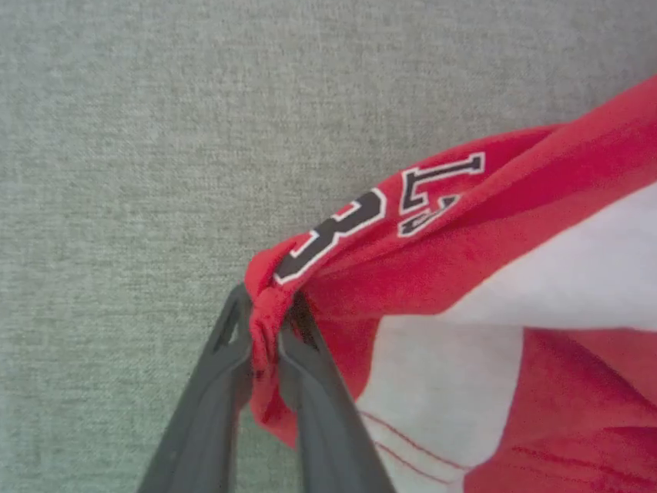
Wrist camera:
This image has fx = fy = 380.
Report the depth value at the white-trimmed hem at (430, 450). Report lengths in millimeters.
The white-trimmed hem at (430, 450) sits about 102 mm away.
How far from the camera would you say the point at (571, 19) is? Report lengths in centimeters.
14.3 cm, roughly.
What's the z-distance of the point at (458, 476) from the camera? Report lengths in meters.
It's about 0.102 m away.
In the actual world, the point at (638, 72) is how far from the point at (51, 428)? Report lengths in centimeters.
Somewhere around 22.3 cm.
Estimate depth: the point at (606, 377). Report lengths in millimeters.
That's 112 mm.
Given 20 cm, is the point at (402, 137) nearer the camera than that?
Yes
